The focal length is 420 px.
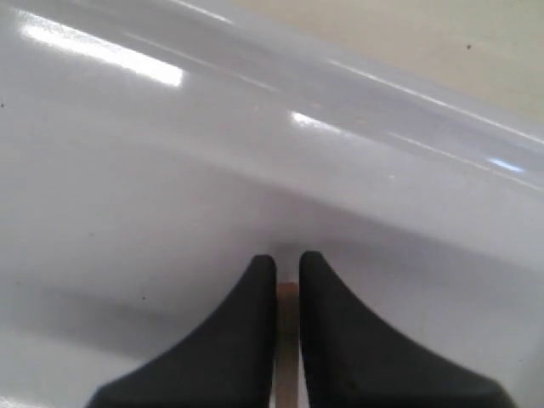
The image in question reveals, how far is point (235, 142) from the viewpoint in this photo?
0.124 m

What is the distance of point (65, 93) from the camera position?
0.389 feet

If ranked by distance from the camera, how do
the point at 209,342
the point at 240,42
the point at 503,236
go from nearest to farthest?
the point at 209,342, the point at 240,42, the point at 503,236

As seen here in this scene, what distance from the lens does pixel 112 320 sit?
13.7 cm

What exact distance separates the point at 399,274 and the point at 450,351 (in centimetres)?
3.5

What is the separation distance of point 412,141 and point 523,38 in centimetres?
4.1

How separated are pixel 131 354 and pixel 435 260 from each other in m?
0.104

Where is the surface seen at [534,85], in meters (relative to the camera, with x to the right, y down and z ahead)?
(0.074, -0.029, 0.119)

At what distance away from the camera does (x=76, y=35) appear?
4.51 inches

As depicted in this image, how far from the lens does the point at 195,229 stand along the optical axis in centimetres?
13.0

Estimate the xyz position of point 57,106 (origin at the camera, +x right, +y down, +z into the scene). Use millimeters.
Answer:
(-60, -23, 119)

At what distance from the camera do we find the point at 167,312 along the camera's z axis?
137 mm

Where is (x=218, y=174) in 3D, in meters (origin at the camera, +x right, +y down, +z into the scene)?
(-0.016, -0.004, 0.126)

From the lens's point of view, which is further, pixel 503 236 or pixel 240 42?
pixel 503 236

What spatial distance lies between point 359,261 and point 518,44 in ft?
0.256

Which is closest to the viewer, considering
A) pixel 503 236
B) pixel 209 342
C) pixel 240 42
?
pixel 209 342

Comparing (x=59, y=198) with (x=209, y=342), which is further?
(x=59, y=198)

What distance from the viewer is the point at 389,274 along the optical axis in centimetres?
13.6

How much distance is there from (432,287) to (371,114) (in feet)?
0.200

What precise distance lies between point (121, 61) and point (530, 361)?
0.165 m

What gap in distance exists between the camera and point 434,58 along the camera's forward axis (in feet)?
0.382

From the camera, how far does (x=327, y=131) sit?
0.124m
